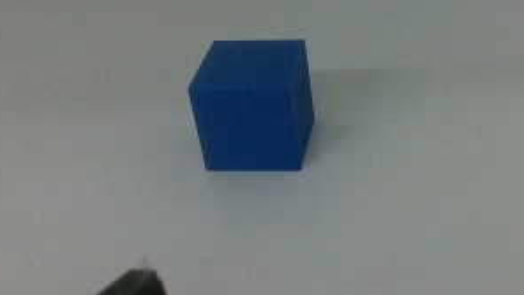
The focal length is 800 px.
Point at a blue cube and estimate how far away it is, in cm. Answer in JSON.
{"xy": [249, 89], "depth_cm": 38.2}
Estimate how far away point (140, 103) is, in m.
0.48
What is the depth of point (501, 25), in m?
0.54
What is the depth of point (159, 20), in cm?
57.6
